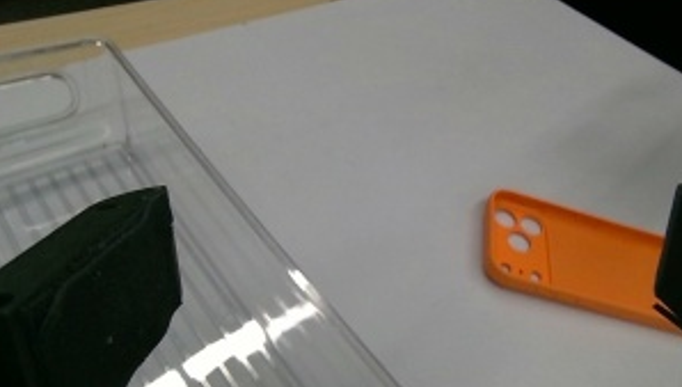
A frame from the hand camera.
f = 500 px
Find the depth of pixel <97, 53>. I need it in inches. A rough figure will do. That's 11 inches.
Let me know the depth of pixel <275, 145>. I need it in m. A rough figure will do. I'd estimate 0.35 metres.
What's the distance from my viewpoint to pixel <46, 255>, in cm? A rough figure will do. Its depth is about 7 centimetres.
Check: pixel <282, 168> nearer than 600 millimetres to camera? yes
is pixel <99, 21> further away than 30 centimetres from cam yes
